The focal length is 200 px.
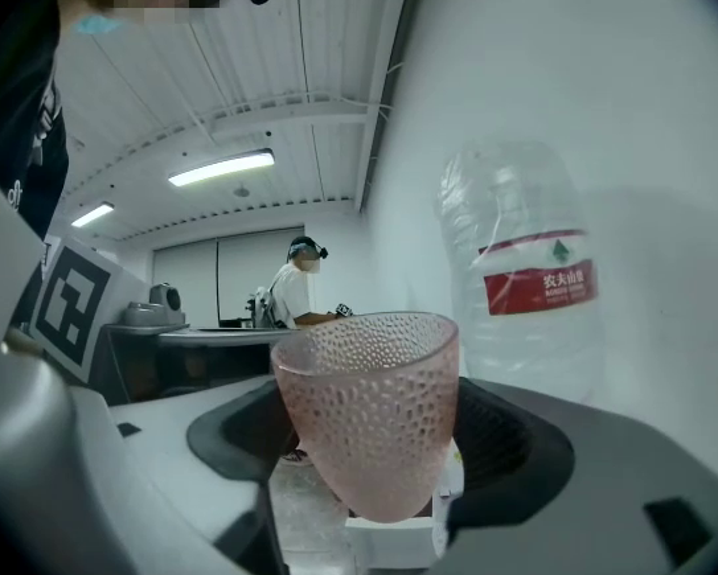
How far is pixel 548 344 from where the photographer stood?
0.197 meters

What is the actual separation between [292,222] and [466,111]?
118.54 inches

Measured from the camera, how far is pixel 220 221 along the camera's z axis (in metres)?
3.082

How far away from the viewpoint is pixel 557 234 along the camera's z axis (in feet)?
0.597

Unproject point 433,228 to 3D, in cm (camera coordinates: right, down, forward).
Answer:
(38.9, -31.6, 98.2)

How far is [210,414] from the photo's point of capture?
4.9 cm

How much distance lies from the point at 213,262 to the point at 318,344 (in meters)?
4.051

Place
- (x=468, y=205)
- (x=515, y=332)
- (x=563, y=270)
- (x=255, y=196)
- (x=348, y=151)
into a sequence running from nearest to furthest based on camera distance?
(x=563, y=270) → (x=515, y=332) → (x=468, y=205) → (x=348, y=151) → (x=255, y=196)

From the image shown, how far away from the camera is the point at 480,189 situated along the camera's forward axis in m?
0.256

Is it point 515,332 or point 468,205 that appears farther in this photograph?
point 468,205

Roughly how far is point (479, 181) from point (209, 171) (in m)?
2.273

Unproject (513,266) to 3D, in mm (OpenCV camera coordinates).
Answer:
(203, -27, 218)

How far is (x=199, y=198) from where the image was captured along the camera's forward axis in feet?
7.979

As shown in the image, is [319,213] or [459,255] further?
[319,213]

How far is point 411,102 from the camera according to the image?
3.079 ft

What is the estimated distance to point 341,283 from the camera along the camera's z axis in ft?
9.978

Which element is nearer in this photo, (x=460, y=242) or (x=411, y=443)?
(x=411, y=443)

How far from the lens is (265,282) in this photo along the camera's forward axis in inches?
125.54

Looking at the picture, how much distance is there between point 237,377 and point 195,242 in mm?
4428

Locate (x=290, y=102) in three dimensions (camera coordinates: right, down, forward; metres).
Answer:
(-0.622, -1.556, 1.284)

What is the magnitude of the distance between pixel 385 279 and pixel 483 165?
1.898m

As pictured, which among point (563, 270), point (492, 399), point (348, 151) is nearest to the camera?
point (492, 399)

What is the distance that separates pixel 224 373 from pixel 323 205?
3.387 metres
